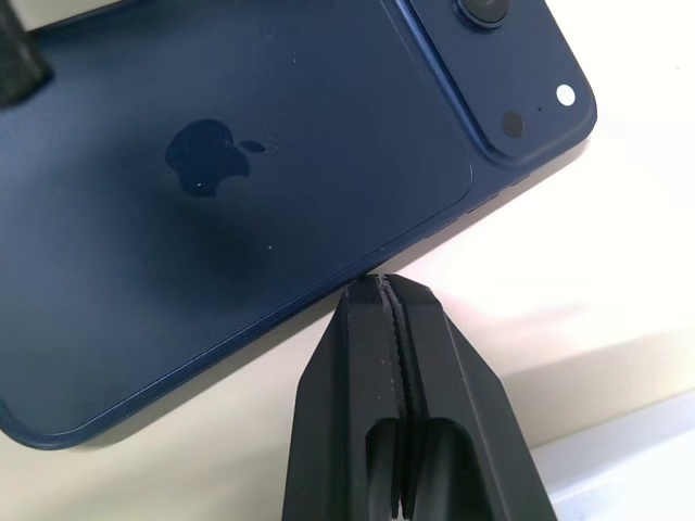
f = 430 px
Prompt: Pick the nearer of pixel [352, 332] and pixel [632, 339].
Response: pixel [352, 332]

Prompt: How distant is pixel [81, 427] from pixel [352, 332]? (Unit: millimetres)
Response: approx 54 mm

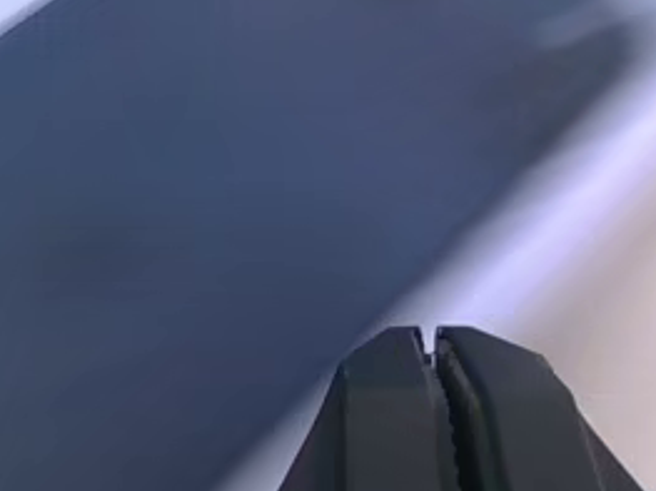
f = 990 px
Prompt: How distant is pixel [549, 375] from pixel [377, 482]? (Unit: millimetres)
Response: approx 20 mm

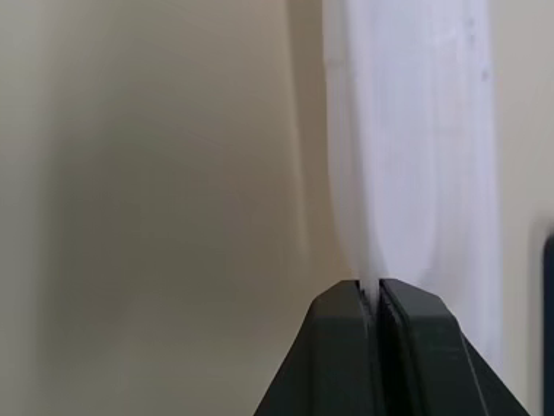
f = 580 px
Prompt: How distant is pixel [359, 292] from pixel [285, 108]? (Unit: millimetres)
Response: approx 52 mm

